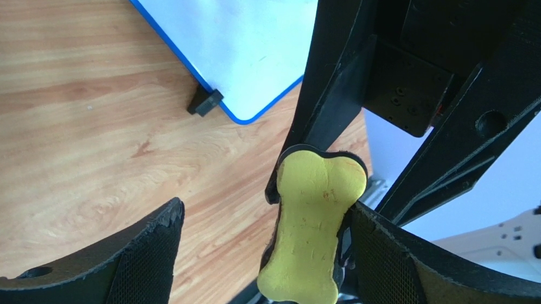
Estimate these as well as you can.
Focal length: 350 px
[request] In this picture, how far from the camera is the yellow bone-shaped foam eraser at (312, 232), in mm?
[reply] 147 millimetres
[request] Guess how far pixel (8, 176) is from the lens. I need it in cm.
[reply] 24.8 centimetres
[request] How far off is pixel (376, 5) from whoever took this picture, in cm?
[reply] 14.4 centimetres
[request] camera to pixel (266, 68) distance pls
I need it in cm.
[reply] 39.7 centimetres
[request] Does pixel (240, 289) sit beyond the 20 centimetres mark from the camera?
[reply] yes
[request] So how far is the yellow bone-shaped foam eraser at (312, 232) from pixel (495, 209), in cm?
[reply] 69.8 centimetres
